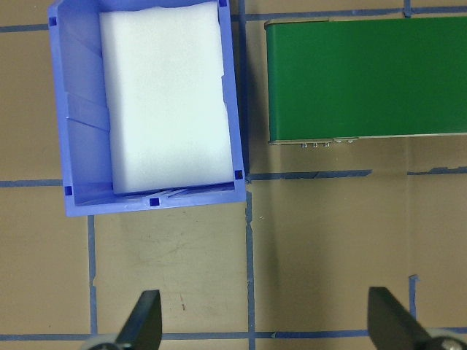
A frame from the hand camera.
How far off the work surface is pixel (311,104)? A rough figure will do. Its height is 8 centimeters.
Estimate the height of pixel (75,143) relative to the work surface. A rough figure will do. It's 12 centimeters up.
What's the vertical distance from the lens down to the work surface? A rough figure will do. The camera is at 51 centimeters.
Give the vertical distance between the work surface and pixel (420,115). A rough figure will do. It's 8 centimeters up.
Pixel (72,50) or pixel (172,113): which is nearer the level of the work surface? It's pixel (172,113).
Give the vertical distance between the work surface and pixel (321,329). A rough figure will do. It's 0 centimeters up.
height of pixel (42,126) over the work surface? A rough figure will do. Its height is 0 centimeters.
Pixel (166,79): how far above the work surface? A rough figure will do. Its height is 4 centimeters.
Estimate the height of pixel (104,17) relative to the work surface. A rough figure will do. Its height is 4 centimeters.
